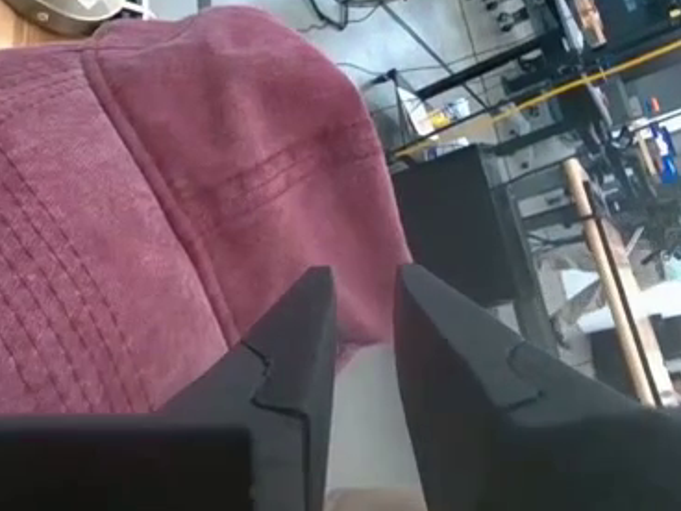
**Question:** What left-right shift would put the TCP in line with the maroon hat at (x=74, y=221)? In mm, please.
**Answer:** 65 mm to the left

**Question:** What forward distance along the gripper's pointing direction separates the fingertips from the maroon hat at (x=74, y=221)? In mm, please.
**Answer:** 31 mm

